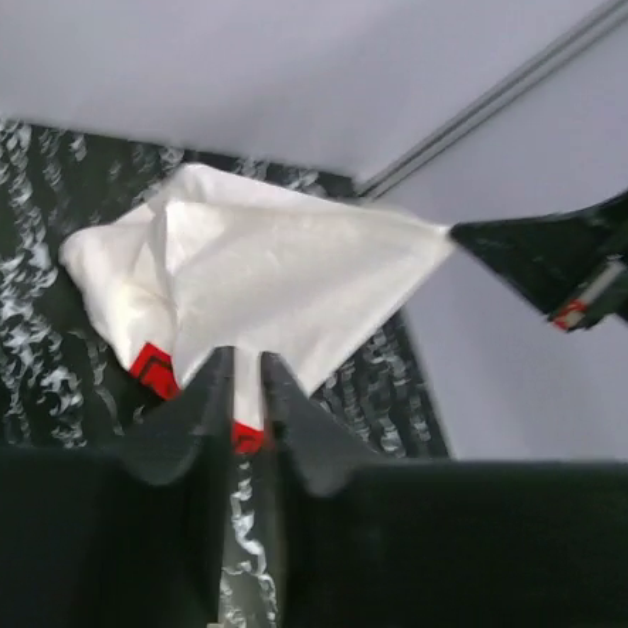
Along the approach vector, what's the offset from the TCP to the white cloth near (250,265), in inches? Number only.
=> 10.1
